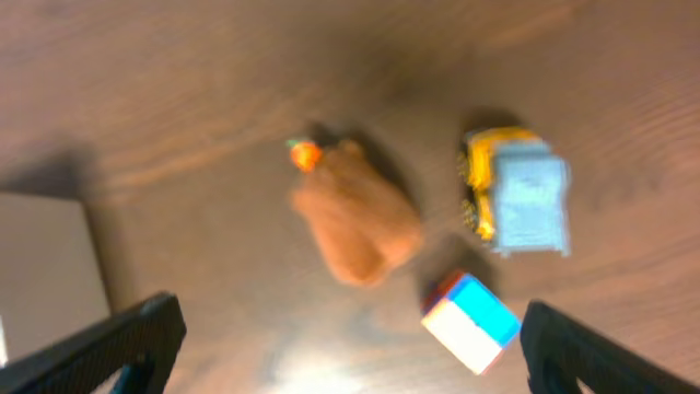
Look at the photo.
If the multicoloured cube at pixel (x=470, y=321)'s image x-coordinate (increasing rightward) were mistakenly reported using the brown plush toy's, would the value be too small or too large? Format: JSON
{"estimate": "too small"}
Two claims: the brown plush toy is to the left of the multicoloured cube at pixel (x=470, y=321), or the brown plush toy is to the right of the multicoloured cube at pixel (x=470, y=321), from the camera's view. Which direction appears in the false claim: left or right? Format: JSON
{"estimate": "right"}
